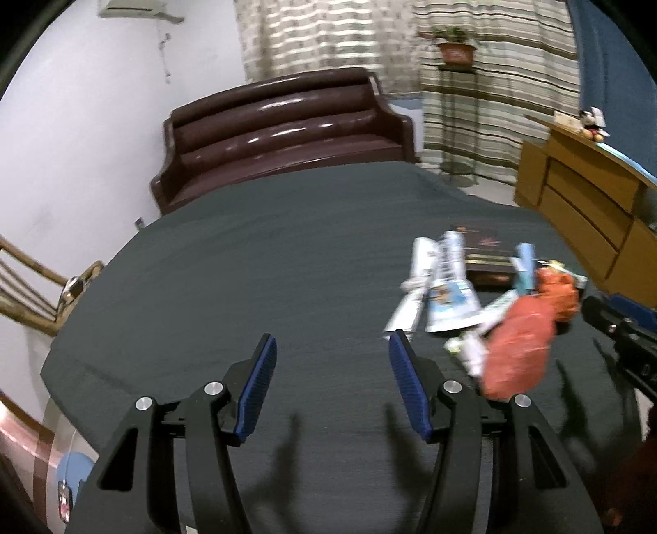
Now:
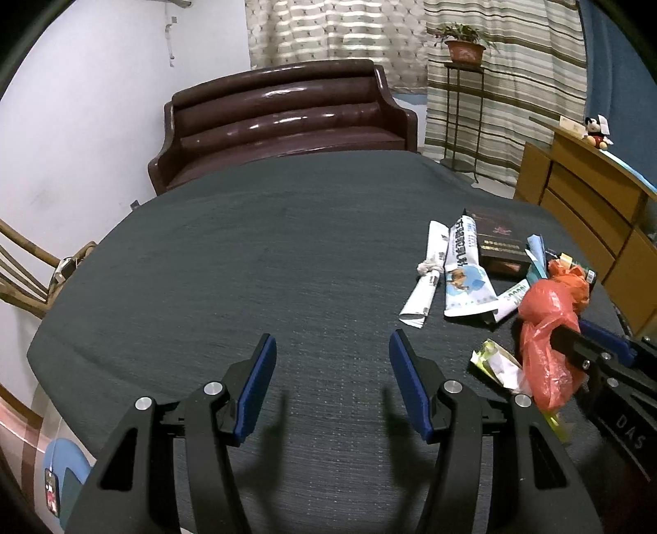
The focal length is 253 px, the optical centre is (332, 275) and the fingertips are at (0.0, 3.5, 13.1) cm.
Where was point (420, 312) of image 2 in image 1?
[407, 329]
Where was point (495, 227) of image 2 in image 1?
[482, 239]
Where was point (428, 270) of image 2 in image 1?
[413, 288]
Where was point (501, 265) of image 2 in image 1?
[487, 278]
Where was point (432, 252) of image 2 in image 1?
[418, 269]
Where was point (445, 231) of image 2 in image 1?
[431, 247]
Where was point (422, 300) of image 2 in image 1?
[409, 317]
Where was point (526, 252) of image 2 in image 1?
[514, 262]
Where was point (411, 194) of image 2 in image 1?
[404, 207]
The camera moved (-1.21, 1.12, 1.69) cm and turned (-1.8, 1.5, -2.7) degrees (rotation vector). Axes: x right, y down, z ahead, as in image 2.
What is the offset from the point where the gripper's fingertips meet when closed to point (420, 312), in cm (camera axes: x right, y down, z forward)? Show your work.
Same point in image 1: (407, 329)
Lens distortion: small
With the camera's turn undone = (407, 329) rotated by (1.8, -1.5, 2.7) degrees = (397, 324)
Disparity in x = 397 - 420 = -23 px
Pixels from centre = 397 - 332 = 65 px
Depth = (focal length * move right - pixels from centre * move ahead) / disparity = (253 * (-1.21) - 65 * 1.69) / (-23) = (-306.13 - 109.85) / (-23) = -415.98 / (-23) = 18.1 cm
Right of the camera ~ 6.6 cm
Down from the camera ~ 2.8 cm
From the fingertips = (right, down, depth) - fingertips = (6.6, 2.8, 18.1) - (0.0, 3.5, 13.1) = (6.6, -0.7, 5.0) cm
If I closed now, would that point be between the fingertips? no
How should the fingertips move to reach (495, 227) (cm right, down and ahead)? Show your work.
Same point in image 1: (482, 239)
Lens distortion: too large to triangulate
Depth ~ 21.5 cm
Right of the camera ~ 16.5 cm
Down from the camera ~ -4.9 cm
From the fingertips = (right, down, depth) - fingertips = (16.5, -4.9, 21.5) - (0.0, 3.5, 13.1) = (16.5, -8.4, 8.4) cm
If I closed now, would that point be between the fingertips? no
